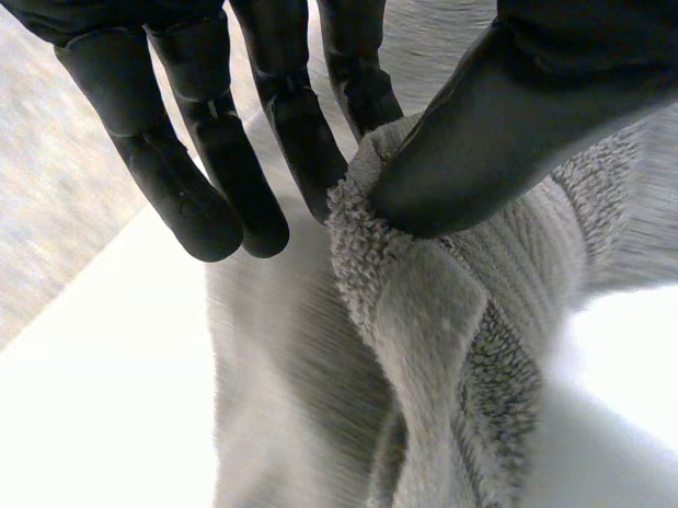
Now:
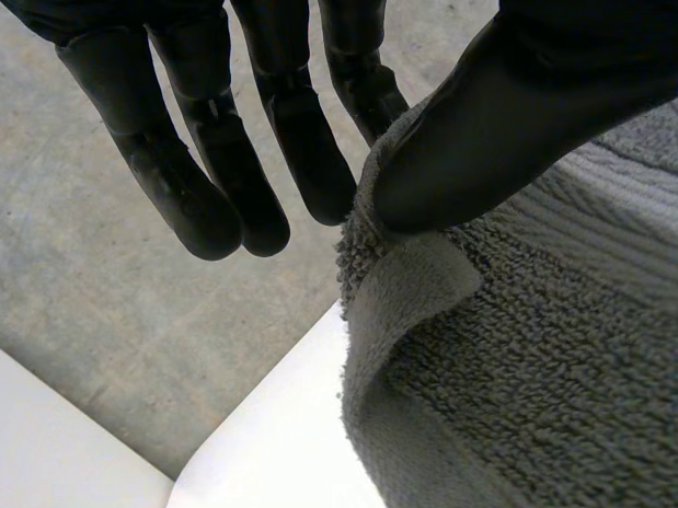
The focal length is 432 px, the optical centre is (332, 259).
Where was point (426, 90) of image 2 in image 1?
hidden
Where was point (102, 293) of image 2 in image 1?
out of view
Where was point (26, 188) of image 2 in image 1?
out of view
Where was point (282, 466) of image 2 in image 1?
[28, 404]
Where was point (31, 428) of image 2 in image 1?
out of view
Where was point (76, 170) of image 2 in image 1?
out of view
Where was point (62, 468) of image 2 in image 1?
out of view
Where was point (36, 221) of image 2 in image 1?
out of view
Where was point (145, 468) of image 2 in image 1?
out of view
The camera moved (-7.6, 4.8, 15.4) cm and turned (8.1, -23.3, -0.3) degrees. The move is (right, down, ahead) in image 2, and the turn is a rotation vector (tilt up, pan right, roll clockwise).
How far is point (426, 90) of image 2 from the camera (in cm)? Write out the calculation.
In image 1: hidden, so can't triangulate
Depth by eye ≈ 53.7 cm
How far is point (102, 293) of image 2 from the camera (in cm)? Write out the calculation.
In image 1: out of view, so can't triangulate
Depth by eye ≈ 50.2 cm
